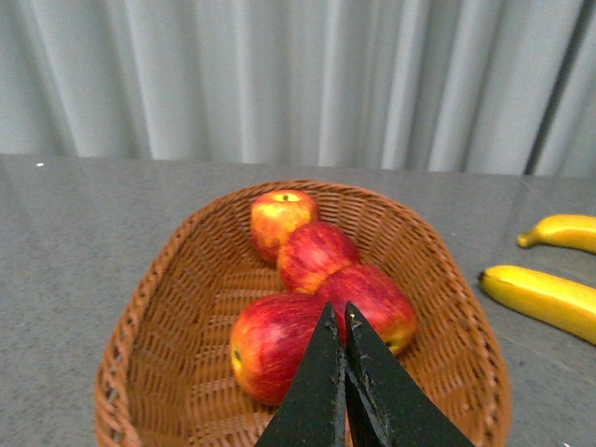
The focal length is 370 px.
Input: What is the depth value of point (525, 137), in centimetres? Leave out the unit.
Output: 58
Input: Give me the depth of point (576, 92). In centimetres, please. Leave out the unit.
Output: 55
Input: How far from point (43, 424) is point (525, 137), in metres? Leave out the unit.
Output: 0.69
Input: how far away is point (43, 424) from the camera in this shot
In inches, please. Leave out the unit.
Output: 10
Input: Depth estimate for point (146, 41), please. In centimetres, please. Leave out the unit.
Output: 54
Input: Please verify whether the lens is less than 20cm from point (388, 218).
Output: Nope
